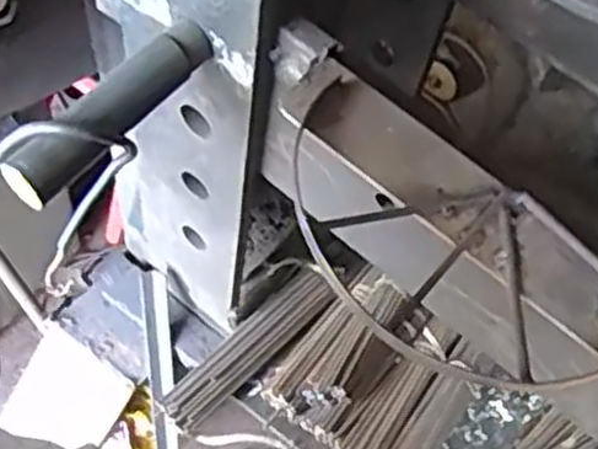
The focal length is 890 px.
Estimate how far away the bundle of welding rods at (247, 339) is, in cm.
105.5
